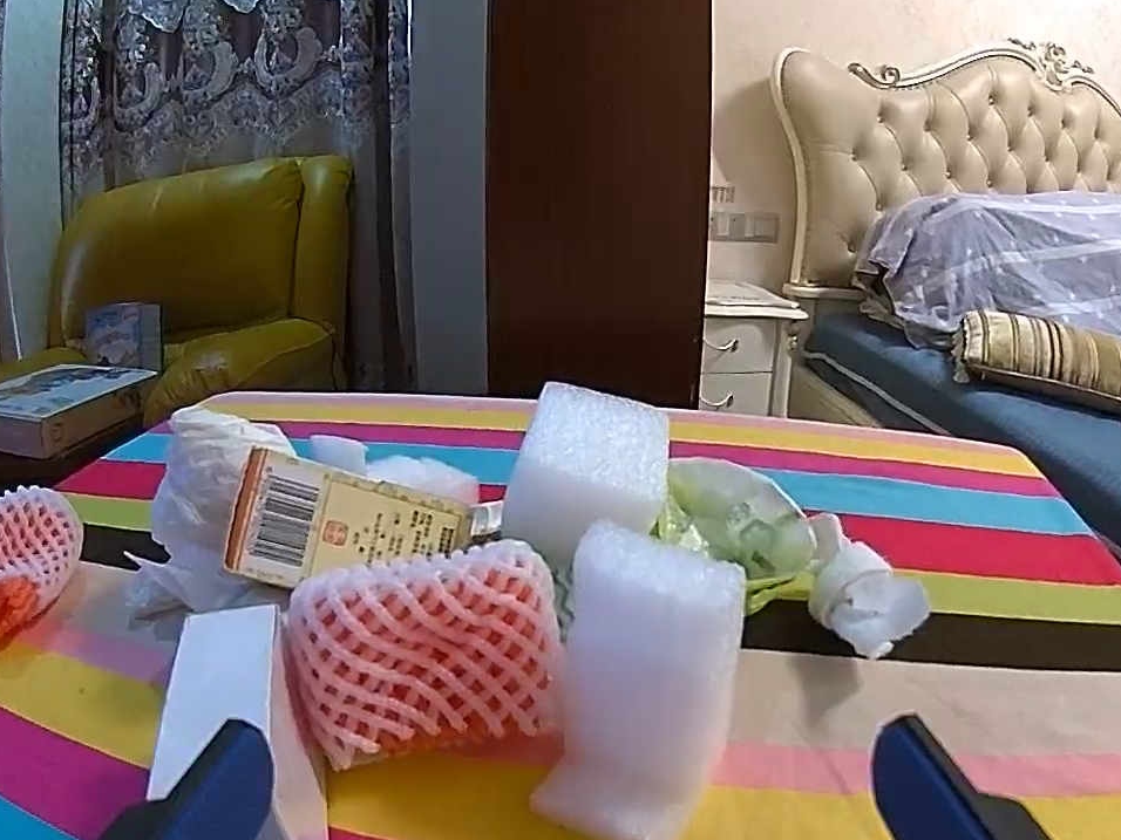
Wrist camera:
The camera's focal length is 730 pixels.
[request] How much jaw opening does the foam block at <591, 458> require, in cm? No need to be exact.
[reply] 6 centimetres
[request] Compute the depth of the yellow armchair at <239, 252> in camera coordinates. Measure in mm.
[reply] The yellow armchair at <239, 252> sits about 1460 millimetres away.
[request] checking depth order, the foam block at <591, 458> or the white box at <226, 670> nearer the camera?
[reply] The white box is closest.
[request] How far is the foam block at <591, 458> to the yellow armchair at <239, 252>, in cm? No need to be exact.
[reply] approx 152 centimetres
